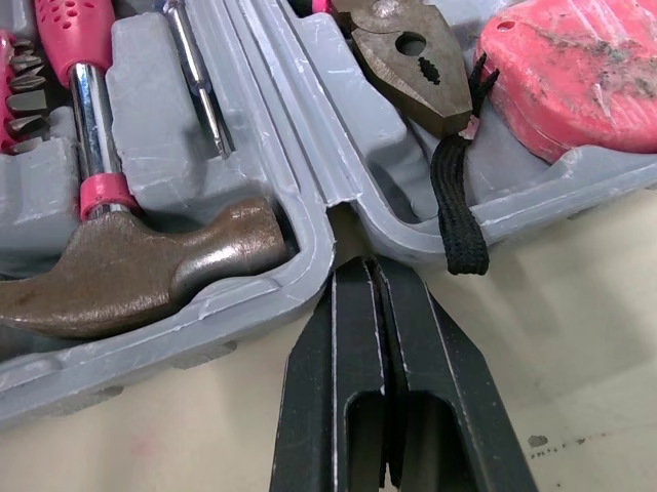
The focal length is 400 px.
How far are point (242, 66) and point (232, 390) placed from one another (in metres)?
0.081

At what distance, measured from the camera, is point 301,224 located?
8.5cm

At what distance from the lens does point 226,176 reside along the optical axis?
9.8cm

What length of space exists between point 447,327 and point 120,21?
0.407 ft

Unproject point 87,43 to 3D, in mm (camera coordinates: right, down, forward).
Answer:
(-69, -58, 115)

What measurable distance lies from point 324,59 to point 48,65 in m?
0.081

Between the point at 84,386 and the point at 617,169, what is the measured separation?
0.121 metres

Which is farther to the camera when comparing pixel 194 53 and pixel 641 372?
pixel 194 53

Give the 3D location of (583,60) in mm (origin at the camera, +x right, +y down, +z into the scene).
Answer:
(67, -48, 103)

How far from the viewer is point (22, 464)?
3.25 inches

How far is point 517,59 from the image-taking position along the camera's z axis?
105 millimetres

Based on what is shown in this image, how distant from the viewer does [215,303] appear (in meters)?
0.078

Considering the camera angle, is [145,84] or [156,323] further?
[145,84]

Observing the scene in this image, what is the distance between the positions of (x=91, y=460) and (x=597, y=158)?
0.429 ft

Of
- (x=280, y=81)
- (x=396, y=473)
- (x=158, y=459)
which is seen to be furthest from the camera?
(x=280, y=81)

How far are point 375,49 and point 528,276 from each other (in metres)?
0.072

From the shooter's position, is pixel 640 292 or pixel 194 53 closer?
pixel 640 292

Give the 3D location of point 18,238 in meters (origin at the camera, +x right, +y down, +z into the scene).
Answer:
(-0.071, -0.001, 0.091)

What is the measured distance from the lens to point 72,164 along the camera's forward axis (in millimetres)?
97

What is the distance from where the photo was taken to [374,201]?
88 millimetres

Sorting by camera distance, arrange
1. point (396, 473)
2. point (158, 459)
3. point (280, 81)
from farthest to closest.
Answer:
point (280, 81) > point (158, 459) > point (396, 473)

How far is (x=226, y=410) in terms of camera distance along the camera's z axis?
8.6cm

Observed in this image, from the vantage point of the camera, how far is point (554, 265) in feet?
0.317
